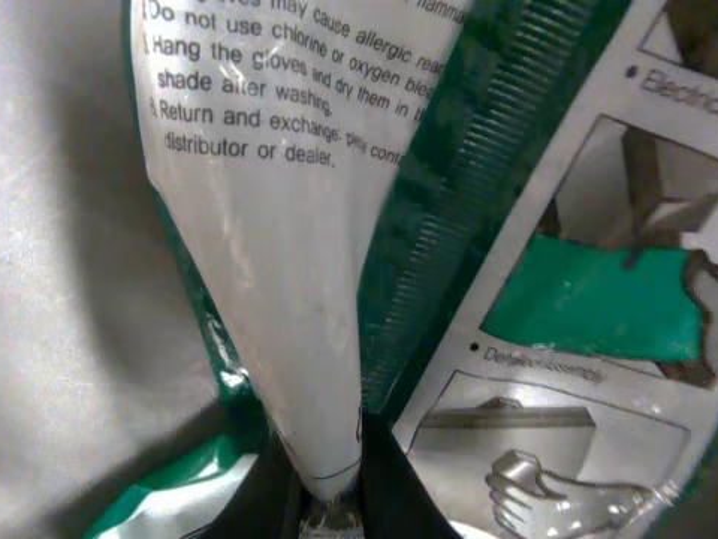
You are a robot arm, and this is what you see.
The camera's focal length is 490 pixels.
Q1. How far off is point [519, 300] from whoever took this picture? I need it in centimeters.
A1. 10.3

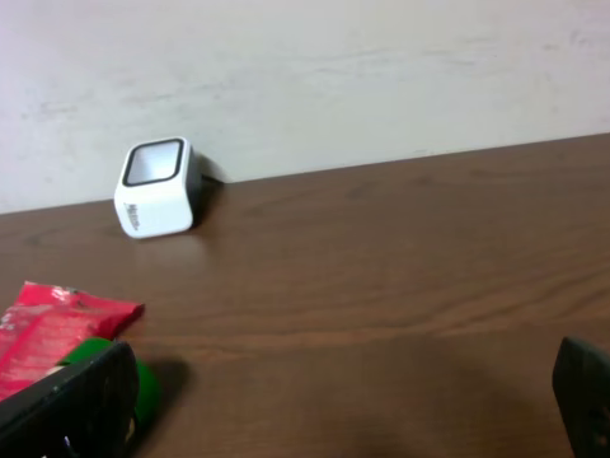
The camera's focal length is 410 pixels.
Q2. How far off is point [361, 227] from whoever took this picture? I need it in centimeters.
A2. 45.9

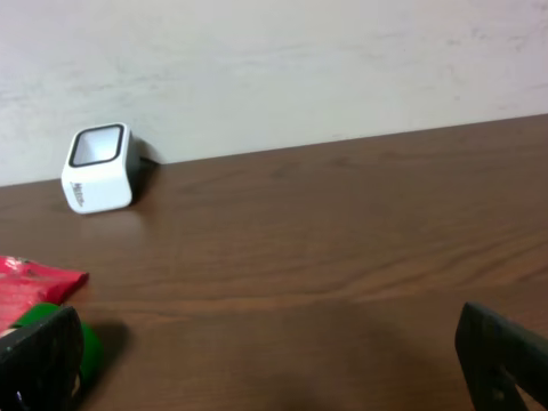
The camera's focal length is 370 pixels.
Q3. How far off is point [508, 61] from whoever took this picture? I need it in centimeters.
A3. 55.1

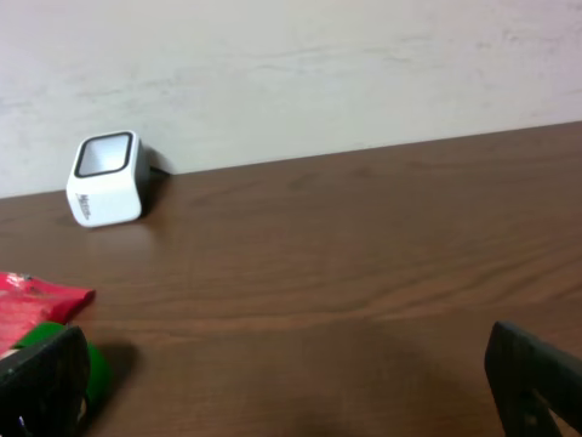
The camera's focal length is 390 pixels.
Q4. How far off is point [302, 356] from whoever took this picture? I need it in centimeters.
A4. 29.3

